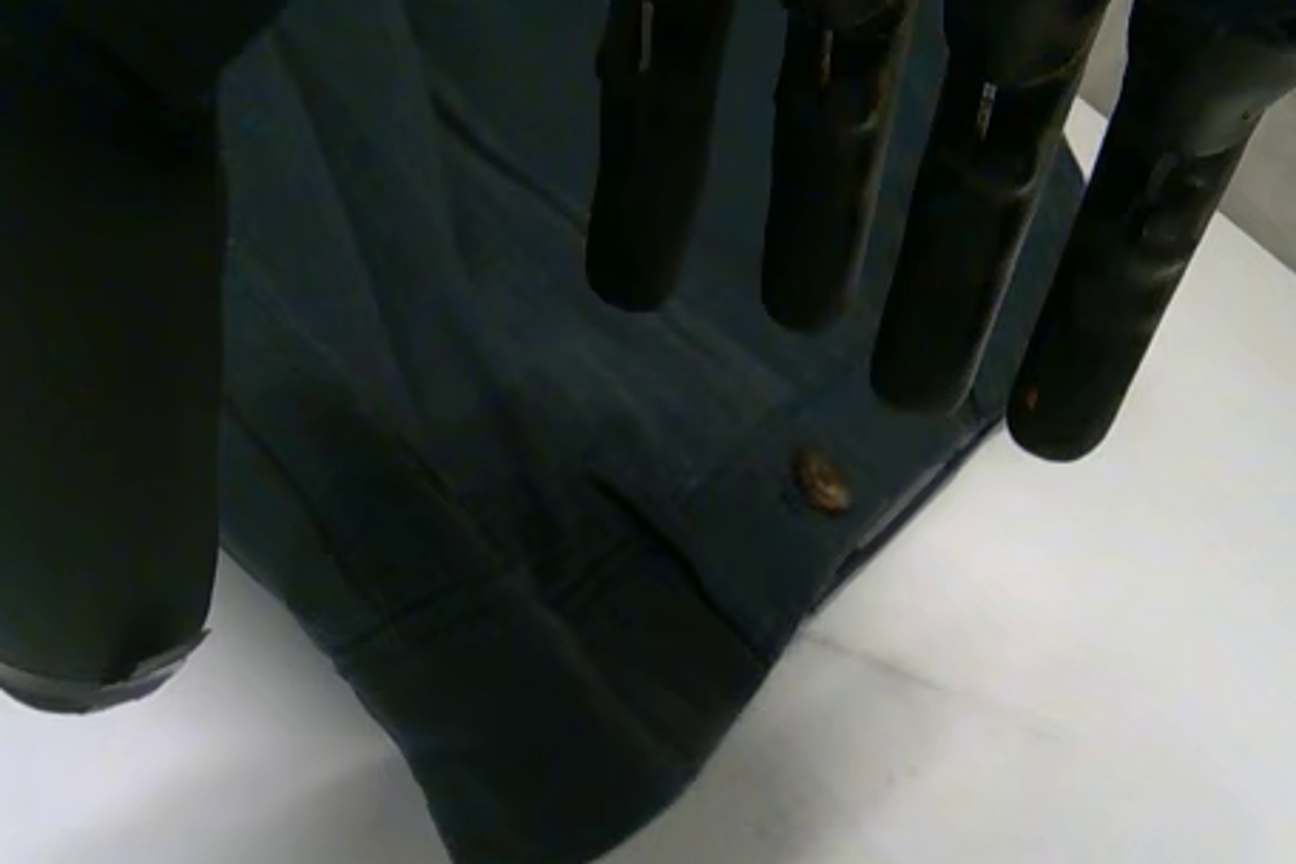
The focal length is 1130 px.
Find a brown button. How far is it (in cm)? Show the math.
Location: (825, 484)
Endpoints: (804, 451), (839, 512)
Span in the image = √((839 − 804)² + (512 − 451)²) = 70 px
True span ≈ 1.9 cm
Distance from the camera = focal length × true span ÷ span in the image = 1130 × 1.9 ÷ 70 = 30.7 cm
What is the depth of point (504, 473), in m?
0.25
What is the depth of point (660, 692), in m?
0.23
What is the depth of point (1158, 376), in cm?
44.3
